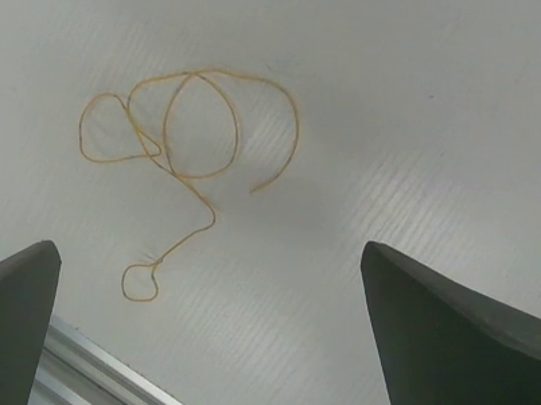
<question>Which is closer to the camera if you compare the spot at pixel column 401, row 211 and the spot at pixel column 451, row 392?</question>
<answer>The spot at pixel column 451, row 392</answer>
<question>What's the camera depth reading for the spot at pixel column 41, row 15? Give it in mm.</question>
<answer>345mm</answer>
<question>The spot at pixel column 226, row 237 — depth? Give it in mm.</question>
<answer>354mm</answer>
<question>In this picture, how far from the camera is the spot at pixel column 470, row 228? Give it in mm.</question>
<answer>347mm</answer>
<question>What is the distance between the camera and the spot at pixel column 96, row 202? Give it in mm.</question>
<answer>357mm</answer>
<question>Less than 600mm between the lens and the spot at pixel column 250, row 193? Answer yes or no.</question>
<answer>Yes</answer>
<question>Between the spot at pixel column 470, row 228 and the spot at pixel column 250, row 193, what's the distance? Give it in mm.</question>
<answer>140mm</answer>
